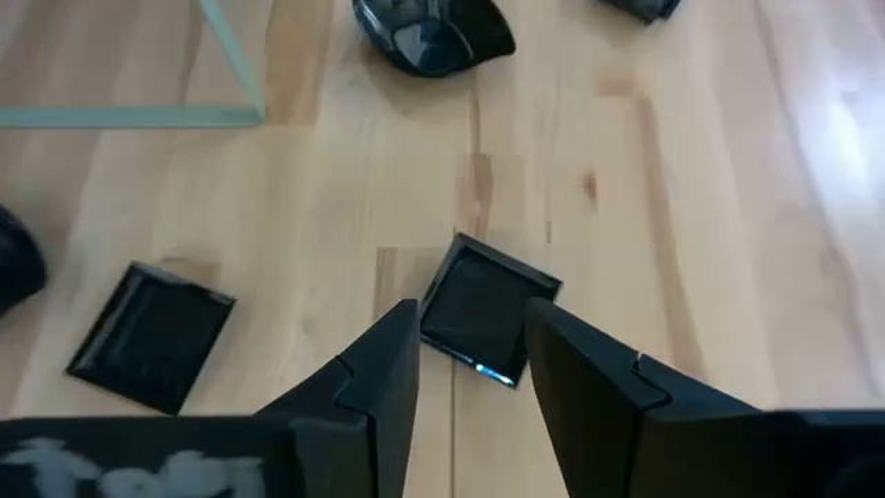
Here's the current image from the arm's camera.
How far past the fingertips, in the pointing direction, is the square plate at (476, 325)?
Estimated 11.1cm.
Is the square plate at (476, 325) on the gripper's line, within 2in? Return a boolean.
False
